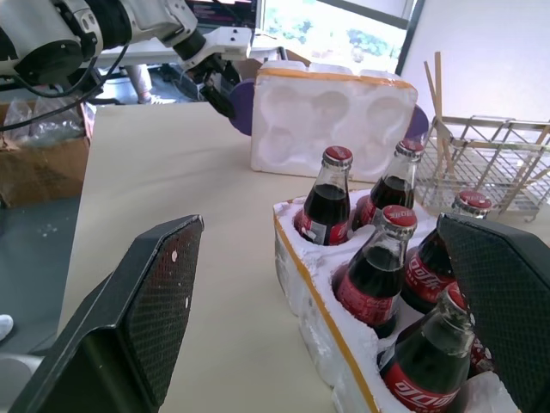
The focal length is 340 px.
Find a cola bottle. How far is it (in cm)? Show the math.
Location: (369, 288)
Endpoints: (348, 263), (404, 275)
Span in pixels = √((404 - 348)² + (275 - 263)²) = 57 px
Real span ≈ 4.4 cm
Depth = focal length × real span / span in pixels = 340 × 4.4 / 57 = 26.2 cm
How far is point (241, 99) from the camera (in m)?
0.55
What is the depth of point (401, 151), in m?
0.34
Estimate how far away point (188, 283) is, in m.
0.09
